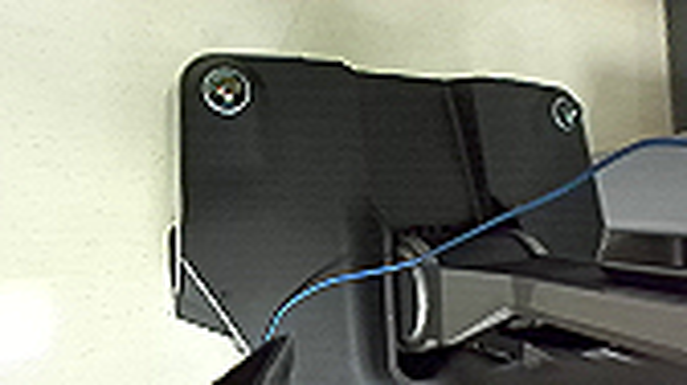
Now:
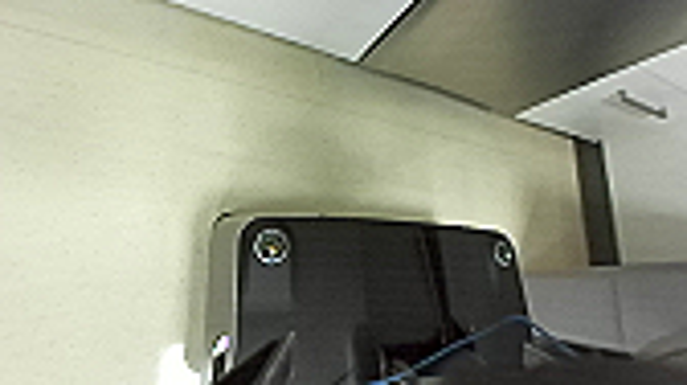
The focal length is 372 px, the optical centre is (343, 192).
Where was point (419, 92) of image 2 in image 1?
out of view
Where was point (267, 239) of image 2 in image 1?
[221, 80]
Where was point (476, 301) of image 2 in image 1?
[524, 172]
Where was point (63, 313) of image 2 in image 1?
[21, 205]
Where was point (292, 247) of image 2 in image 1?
[257, 93]
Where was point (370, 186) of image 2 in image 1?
[386, 54]
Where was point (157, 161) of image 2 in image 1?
[108, 24]
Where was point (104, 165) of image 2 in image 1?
[42, 30]
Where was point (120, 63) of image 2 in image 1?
out of view
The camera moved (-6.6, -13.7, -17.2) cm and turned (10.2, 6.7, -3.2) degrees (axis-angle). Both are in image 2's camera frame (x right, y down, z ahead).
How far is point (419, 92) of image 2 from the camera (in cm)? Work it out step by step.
In image 1: out of view, so can't triangulate
Depth ~ 122.1 cm
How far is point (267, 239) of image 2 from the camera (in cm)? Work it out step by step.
In image 1: (221, 80)
Lens distortion: small
Corrected for the turn = (221, 80) rotated by (-10.2, -6.7, 3.2) degrees = (181, 138)
Disparity in y = 138 - 239 = -101 px
Pixels from centre = 138 - 192 = -54 px
Depth = (focal length * move down - pixels from centre * move ahead) / disparity = (372 * (-13.7) - (-54) * (-17.2)) / (-101) = (-5096.4 - 928.8) / (-101) = -6025.2 / (-101) = 59.7 cm
